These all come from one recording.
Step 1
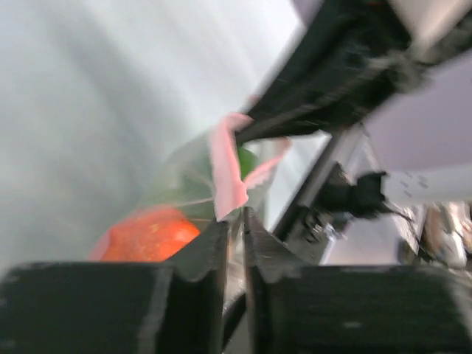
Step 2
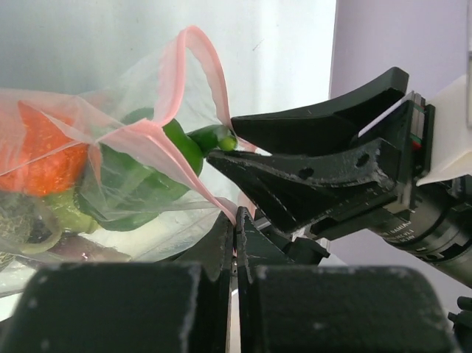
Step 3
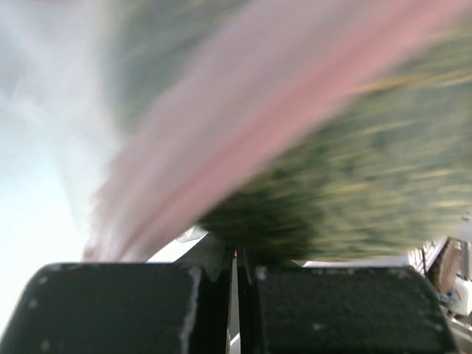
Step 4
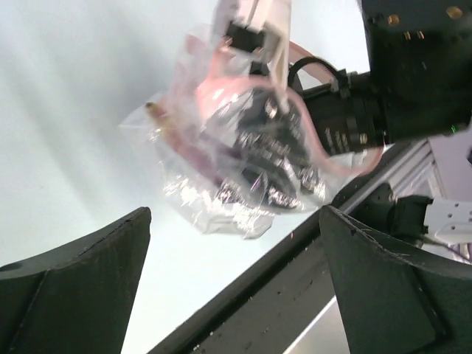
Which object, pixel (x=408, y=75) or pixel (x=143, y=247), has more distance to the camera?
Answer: pixel (x=408, y=75)
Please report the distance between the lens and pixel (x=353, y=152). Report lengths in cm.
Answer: 21.9
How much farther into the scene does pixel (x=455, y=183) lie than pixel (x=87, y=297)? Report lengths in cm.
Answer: 65.5
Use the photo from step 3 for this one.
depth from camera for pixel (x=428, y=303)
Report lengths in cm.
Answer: 3.2
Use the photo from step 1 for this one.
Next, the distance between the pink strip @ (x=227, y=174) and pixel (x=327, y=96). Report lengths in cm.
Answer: 8.0
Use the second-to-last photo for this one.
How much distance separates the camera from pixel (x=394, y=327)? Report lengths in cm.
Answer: 3.0
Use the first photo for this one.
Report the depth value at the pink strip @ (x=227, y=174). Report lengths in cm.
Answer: 16.6
